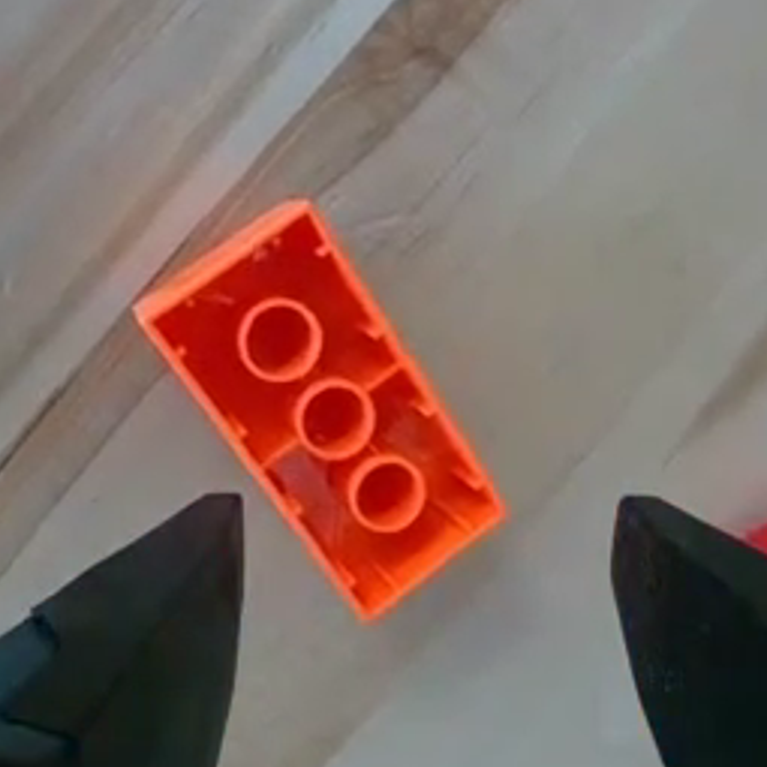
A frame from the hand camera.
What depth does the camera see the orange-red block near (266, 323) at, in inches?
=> 6.1 in.
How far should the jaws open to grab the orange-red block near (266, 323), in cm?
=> 3.1 cm.
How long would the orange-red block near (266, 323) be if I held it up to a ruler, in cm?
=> 6.5 cm.
